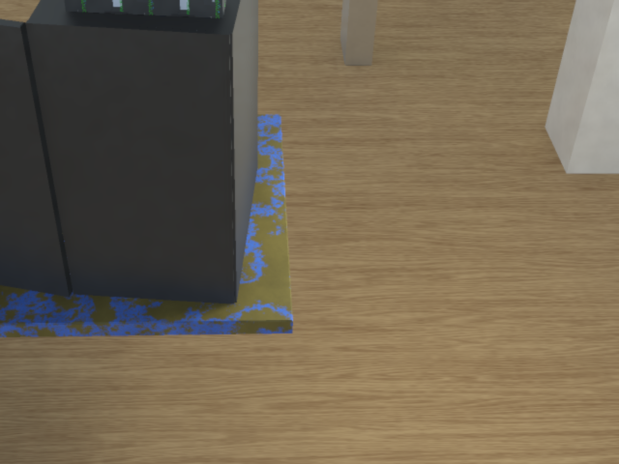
farther from camera: point [280, 441] or point [165, 12]?
point [280, 441]
Depth of point [164, 344] from the viewer (m)?
2.2 m
checking depth order, point [145, 214] or point [360, 148] nearer the camera?
point [145, 214]
How distant is point [97, 118] from point [360, 148] (m)?
1.7 m
Now find how far point [164, 344] is from point [128, 349]. In m, please.
0.1 m
